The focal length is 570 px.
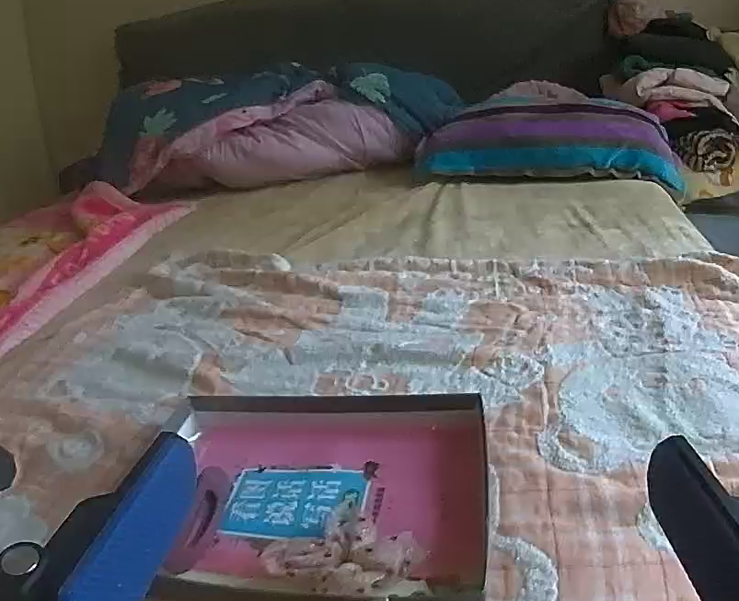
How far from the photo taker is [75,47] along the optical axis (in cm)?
242.6

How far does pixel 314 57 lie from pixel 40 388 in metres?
1.78

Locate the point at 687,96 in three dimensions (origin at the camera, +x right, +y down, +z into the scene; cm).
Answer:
(92.0, -59.8, 138.4)

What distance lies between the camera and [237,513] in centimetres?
45.0

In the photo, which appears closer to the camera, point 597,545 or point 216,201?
point 597,545

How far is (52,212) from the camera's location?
157.4 cm

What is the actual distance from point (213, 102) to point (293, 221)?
0.52 metres

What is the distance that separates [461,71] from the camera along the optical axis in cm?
195.8

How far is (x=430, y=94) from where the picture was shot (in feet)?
4.70

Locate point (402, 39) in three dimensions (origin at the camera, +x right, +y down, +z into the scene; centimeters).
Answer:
(11.1, -98.9, 198.2)

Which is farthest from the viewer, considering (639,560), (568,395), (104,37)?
(104,37)

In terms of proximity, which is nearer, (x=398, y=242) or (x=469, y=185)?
(x=398, y=242)

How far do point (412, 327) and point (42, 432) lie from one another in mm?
480

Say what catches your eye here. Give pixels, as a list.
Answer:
- box (478,492)

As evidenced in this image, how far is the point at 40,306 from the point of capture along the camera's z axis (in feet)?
2.94

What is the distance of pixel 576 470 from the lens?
443 mm

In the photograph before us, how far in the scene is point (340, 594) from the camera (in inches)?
12.85

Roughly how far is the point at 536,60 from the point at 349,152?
937 millimetres
